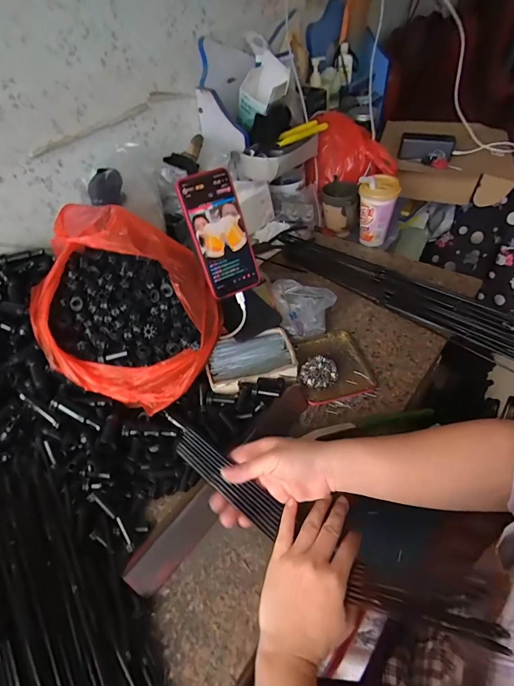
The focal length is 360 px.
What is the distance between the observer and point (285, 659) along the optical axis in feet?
0.963

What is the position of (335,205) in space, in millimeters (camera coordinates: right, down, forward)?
(180, -317, 828)

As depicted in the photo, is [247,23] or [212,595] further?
[247,23]

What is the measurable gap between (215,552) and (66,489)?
0.601ft

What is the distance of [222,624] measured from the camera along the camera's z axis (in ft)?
1.144

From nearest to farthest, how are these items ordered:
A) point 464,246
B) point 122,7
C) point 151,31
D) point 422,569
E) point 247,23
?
1. point 422,569
2. point 122,7
3. point 151,31
4. point 247,23
5. point 464,246

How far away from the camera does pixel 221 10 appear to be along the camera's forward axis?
79.8 cm

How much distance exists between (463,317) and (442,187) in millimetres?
531

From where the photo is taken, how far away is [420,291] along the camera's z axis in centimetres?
62.2

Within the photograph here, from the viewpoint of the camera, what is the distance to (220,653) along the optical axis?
1.094 feet

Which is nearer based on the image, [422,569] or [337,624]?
[337,624]

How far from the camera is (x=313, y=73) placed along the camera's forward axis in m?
1.007

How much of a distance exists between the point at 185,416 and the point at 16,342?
0.848 feet

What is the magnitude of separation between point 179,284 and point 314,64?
0.891 metres

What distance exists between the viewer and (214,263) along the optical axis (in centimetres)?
50.0

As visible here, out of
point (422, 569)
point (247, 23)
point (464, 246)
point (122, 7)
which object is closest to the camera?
point (422, 569)

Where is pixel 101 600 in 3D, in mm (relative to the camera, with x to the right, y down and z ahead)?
(-148, 246, 344)

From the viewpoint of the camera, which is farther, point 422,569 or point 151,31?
point 151,31

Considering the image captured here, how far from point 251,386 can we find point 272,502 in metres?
0.163

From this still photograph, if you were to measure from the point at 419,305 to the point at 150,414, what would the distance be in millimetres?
461

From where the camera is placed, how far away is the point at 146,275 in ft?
1.697

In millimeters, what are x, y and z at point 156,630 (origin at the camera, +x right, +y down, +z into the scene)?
(-97, 278, 348)

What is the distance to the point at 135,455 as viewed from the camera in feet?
1.454
